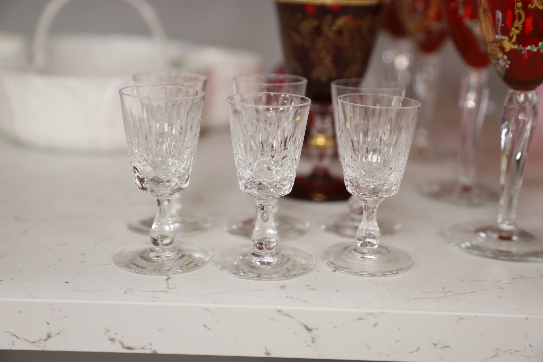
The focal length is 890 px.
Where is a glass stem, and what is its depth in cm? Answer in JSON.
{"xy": [515, 152], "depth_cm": 49.2}
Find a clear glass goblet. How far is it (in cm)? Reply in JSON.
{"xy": [162, 170], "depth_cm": 44.7}
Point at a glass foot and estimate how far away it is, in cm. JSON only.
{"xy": [265, 272], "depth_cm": 45.3}
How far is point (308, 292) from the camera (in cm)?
44.0
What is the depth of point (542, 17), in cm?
45.2
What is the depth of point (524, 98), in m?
0.48
